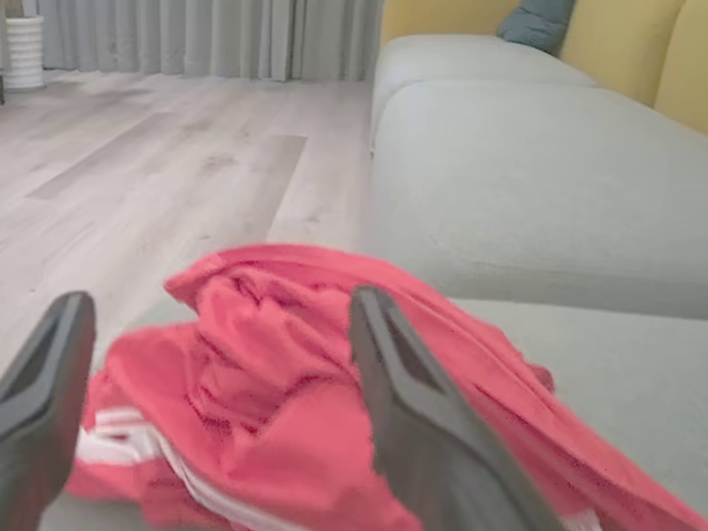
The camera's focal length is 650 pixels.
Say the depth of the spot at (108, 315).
It's about 3.8 ft away.
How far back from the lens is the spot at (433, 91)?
Maybe 4.9 ft.
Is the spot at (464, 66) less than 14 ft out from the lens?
yep
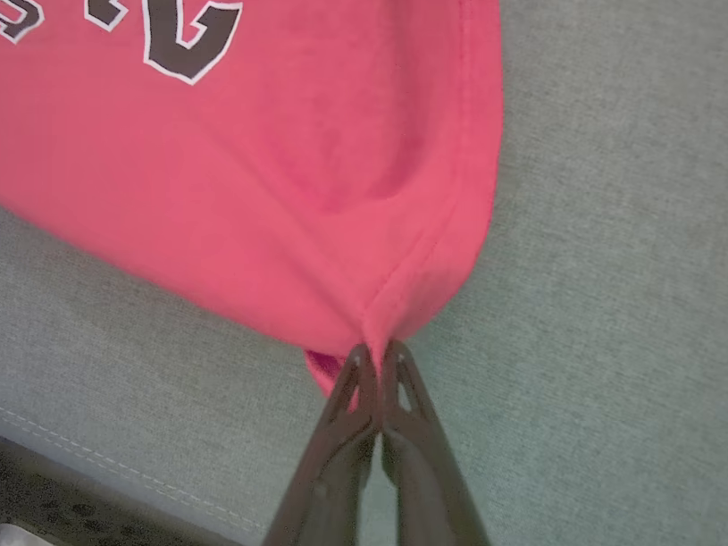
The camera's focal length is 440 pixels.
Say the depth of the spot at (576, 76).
It's about 0.6 ft away.
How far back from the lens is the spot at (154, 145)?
Maybe 0.6 ft.
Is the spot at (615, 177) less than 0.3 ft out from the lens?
nope
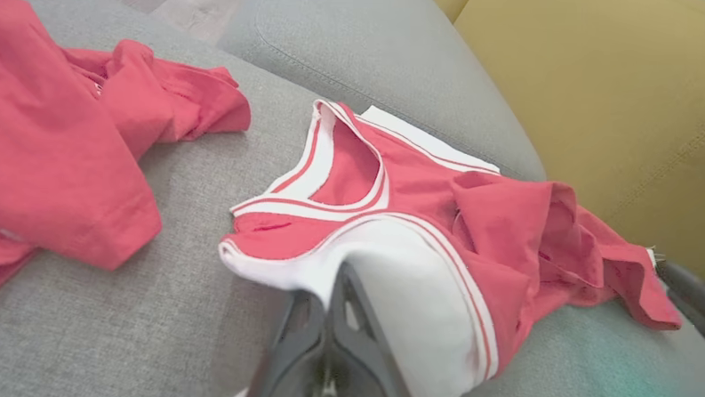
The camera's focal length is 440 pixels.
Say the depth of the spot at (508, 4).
It's about 4.2 ft away.
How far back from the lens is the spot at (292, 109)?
Maybe 1.2 ft.
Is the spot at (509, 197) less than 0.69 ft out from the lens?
nope
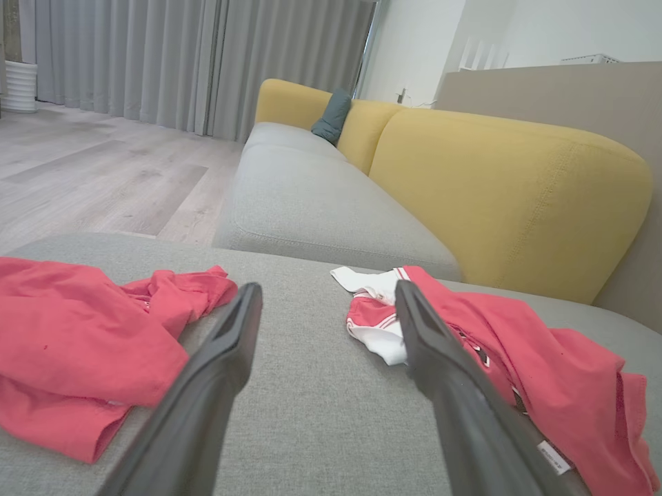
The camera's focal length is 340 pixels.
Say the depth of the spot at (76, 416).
It's about 0.6 ft away.
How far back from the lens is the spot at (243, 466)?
Maybe 0.7 ft.
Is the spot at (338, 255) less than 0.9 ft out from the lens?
nope
